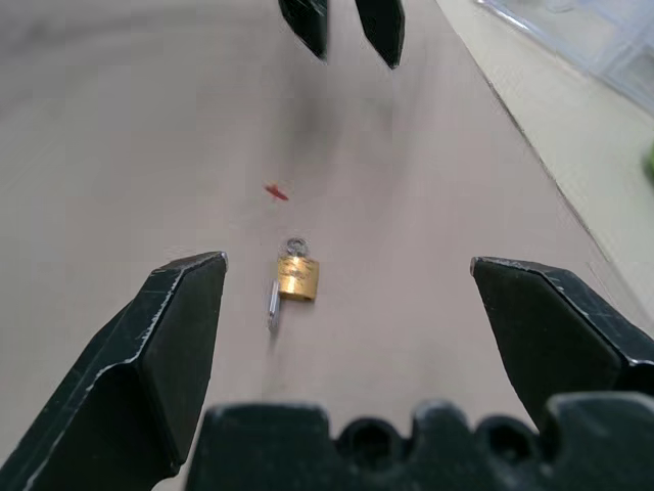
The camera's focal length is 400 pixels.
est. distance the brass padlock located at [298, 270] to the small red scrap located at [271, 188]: 6.1 centimetres
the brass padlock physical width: 2.3 centimetres
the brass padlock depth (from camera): 22.4 centimetres
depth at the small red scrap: 25.4 centimetres
